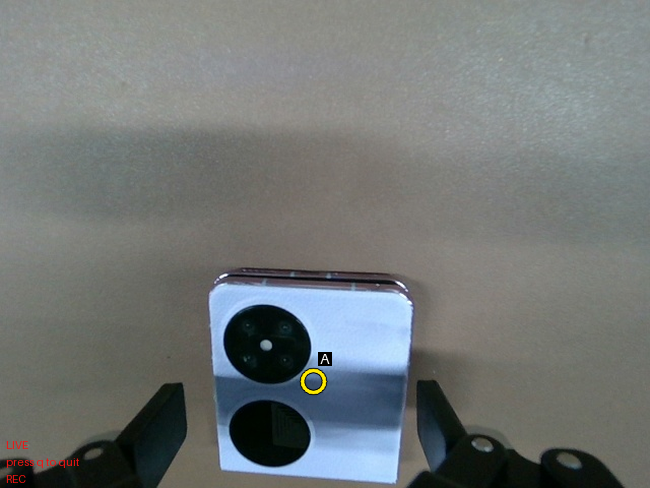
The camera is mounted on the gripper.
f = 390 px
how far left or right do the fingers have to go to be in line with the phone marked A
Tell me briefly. 0.5 centimetres to the right, roughly.
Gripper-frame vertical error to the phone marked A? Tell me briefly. About 0.9 centimetres up.
